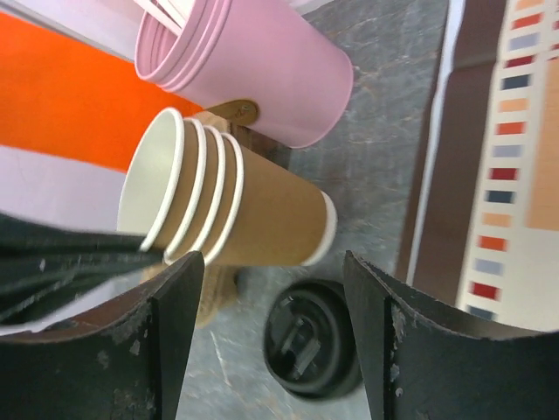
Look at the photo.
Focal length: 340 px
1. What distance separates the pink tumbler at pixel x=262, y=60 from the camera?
24.6 centimetres
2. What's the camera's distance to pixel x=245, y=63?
24.0 centimetres
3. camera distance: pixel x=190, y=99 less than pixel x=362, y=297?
No
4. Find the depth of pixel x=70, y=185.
64.4 centimetres
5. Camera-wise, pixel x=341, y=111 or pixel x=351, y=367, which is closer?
Pixel x=351, y=367
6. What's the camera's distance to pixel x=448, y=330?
6.6 centimetres
